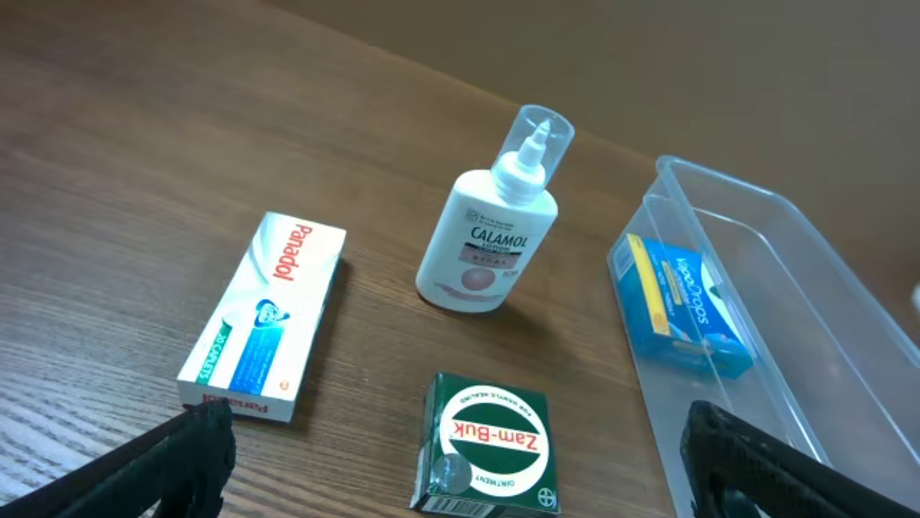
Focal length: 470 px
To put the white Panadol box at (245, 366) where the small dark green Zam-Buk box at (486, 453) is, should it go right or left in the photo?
Right.

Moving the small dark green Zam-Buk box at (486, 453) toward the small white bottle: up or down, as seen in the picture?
Up.

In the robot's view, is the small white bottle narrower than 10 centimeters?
Yes.

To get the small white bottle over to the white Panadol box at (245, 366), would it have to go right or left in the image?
Left.

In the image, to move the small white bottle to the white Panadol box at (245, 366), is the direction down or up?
Down.

